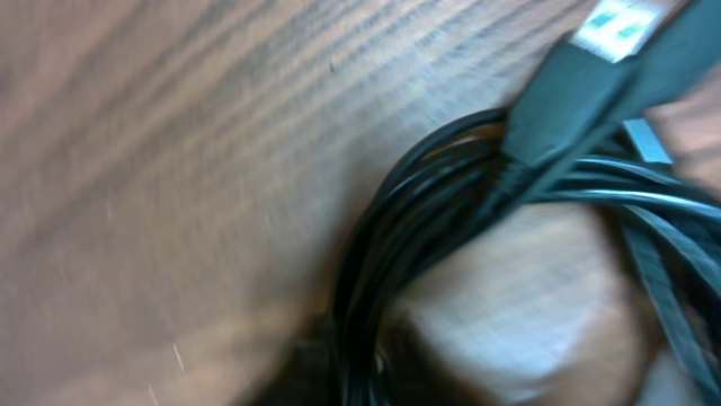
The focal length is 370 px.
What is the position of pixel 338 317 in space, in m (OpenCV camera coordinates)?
(-0.007, 0.036, 0.116)

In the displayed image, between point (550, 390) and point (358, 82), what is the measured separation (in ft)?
0.380

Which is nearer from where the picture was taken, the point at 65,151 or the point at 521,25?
the point at 521,25

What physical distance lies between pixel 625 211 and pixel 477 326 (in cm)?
5.6

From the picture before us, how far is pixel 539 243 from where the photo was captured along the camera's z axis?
11.3 cm

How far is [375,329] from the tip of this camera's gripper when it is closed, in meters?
0.019

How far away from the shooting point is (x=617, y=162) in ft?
0.339

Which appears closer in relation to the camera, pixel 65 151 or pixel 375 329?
pixel 375 329

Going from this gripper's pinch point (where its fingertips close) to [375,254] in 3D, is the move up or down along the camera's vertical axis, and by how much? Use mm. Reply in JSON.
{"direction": "up", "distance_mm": 18}

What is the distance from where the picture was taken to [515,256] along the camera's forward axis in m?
0.115

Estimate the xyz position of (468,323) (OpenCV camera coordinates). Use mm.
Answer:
(34, 39, 118)

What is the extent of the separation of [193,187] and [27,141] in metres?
0.069

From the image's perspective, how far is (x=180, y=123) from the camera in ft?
0.415

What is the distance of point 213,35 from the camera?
0.123m

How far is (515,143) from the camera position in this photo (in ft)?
0.346

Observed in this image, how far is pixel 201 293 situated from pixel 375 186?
0.073 m

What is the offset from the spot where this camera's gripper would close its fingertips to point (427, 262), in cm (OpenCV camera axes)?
(2.2, -1.5, 2.0)

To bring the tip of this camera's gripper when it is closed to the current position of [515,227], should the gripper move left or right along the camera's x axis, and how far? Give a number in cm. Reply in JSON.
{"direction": "right", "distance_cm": 4.9}

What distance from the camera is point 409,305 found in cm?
12.0

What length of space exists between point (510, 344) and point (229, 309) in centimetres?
9.6

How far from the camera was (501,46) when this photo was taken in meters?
0.111

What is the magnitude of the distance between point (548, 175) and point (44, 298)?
0.601ft

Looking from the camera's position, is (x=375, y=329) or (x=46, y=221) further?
(x=46, y=221)

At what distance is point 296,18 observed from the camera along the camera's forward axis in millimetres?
119

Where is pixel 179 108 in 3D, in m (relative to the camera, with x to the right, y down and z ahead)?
(-0.063, -0.033, 0.126)
